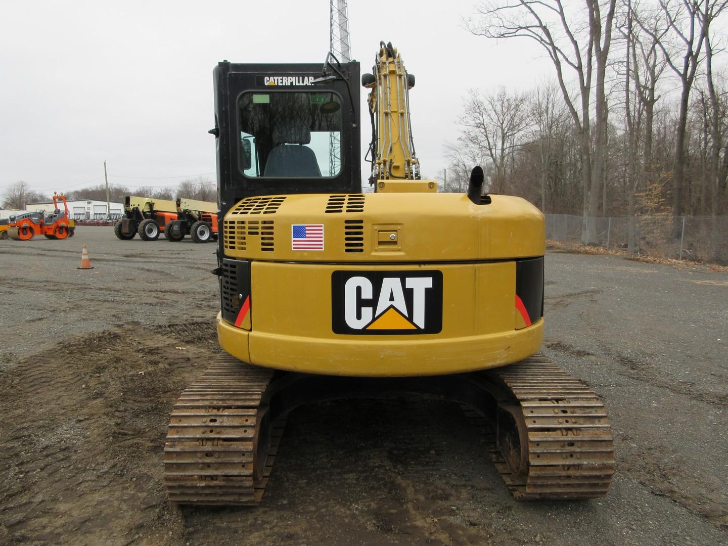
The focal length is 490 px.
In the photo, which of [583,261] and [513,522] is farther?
[583,261]

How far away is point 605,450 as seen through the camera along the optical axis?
2600 millimetres

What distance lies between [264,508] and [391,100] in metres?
3.59

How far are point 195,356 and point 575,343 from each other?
473cm

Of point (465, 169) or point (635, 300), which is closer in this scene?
point (635, 300)

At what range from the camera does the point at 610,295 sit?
9930 mm

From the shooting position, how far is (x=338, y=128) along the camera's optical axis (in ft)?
11.4

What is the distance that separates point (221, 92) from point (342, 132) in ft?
2.88

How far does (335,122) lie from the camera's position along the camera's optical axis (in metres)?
3.48

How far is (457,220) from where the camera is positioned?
2672 mm

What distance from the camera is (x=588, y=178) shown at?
24625 millimetres

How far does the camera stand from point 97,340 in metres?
6.18

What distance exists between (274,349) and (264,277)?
0.42 metres

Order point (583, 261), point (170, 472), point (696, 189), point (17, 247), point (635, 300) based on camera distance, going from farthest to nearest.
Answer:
point (696, 189) → point (17, 247) → point (583, 261) → point (635, 300) → point (170, 472)

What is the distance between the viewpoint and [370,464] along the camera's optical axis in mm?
3244

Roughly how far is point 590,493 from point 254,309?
2126mm

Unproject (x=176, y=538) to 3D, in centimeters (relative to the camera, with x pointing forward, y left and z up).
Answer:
(249, 95, -135)

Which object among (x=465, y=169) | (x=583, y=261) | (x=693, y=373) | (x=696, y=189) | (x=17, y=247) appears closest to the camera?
(x=693, y=373)

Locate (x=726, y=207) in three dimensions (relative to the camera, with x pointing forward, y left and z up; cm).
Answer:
(2764, -2036, 368)

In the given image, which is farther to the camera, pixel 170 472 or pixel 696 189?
pixel 696 189

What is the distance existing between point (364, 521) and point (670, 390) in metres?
3.60

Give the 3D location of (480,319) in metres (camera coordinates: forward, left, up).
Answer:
(2.79, -0.66, -0.27)

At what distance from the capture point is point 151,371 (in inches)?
202
